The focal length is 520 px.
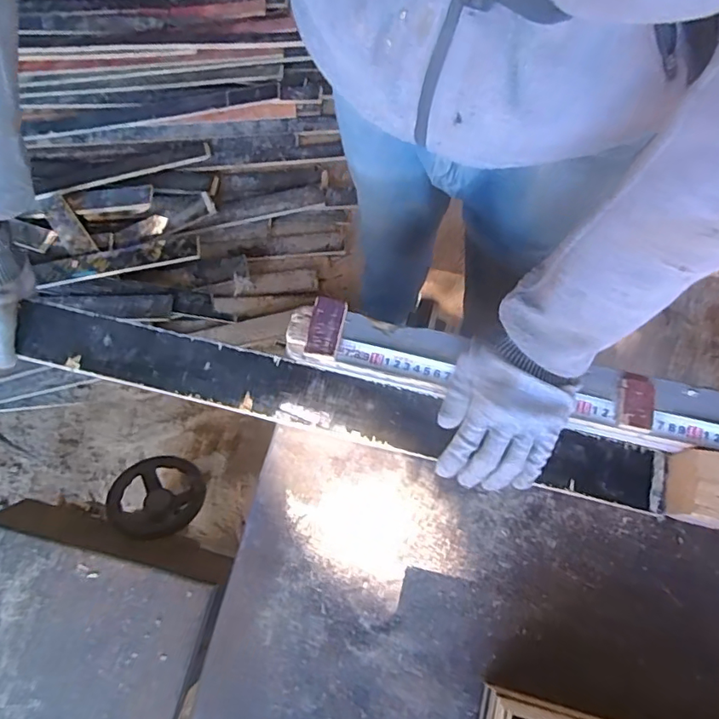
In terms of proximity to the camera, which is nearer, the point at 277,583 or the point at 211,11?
the point at 277,583

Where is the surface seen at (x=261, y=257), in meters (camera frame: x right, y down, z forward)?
(-0.266, -0.278, 1.419)

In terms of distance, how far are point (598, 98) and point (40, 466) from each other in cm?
140.6

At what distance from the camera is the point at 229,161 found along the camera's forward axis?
1.498 metres

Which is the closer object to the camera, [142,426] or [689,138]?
[689,138]

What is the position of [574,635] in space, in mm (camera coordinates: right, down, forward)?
(199, 256, 481)

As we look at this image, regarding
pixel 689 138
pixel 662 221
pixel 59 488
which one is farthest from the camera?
pixel 59 488

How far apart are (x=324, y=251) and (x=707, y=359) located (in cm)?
102.0

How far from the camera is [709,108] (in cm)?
27.8

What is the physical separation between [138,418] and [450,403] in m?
1.059

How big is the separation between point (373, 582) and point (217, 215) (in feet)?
3.809

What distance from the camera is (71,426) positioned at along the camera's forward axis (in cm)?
133.3

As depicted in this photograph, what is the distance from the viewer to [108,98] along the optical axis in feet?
5.223

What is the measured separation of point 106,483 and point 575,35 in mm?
1297

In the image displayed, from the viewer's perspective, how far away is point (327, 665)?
18.95 inches

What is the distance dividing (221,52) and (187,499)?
1.455 metres

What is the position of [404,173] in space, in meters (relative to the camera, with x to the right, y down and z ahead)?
(0.052, -0.216, 0.603)

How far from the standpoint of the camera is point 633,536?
50.6 centimetres

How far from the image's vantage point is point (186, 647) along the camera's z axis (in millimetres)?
496

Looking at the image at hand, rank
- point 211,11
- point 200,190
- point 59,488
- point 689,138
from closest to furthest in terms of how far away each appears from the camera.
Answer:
point 689,138, point 59,488, point 200,190, point 211,11

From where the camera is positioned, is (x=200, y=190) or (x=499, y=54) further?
(x=200, y=190)

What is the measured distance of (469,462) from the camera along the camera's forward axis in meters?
0.486

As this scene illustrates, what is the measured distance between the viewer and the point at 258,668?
1.582ft
